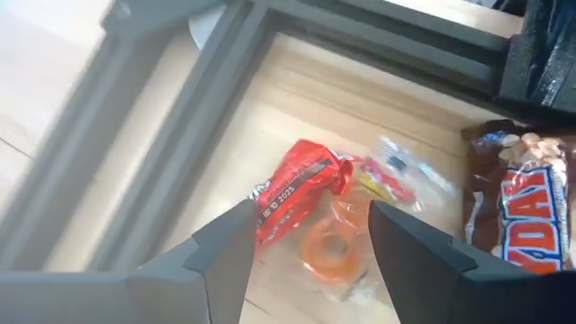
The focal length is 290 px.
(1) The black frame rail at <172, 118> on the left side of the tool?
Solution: yep
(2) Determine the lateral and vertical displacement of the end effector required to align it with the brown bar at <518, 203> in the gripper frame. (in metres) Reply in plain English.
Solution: Lining the jaws up with the brown bar at <518, 203> requires a translation of 0.069 m right and 0.009 m up.
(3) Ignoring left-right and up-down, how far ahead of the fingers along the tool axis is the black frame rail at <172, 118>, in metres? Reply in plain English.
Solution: Depth-wise, along the approach, the black frame rail at <172, 118> lies in front of the fingers by 0.030 m.
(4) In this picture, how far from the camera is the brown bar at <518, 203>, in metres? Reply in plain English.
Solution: The distance from the camera to the brown bar at <518, 203> is 0.100 m.
